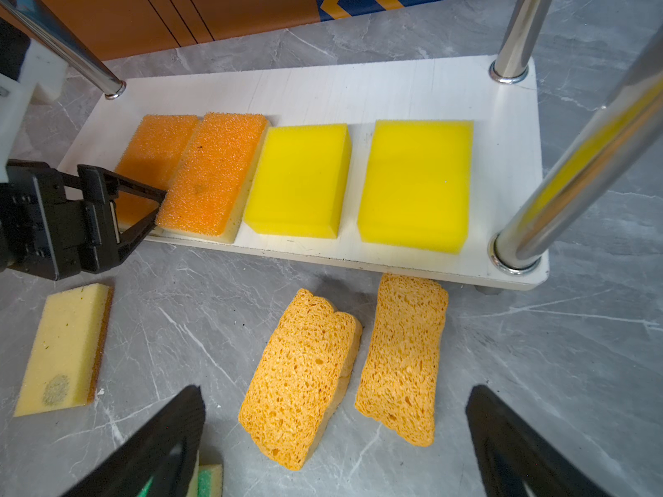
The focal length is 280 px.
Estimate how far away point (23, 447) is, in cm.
28.0
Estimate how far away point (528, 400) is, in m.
0.209
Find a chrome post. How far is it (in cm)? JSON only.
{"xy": [653, 102], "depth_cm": 7.3}
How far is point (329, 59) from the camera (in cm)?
39.9
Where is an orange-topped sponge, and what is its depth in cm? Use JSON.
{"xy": [203, 205], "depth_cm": 23.4}
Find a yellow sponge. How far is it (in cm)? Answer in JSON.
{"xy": [416, 193], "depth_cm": 18.7}
